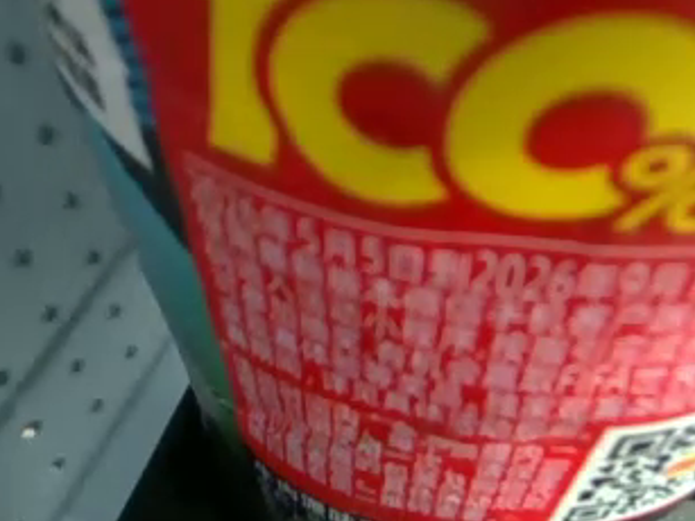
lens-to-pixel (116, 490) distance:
24.2 cm
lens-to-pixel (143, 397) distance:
26.3 cm
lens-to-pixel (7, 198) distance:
17.1 cm
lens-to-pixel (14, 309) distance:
18.4 cm
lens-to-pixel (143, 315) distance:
25.4 cm
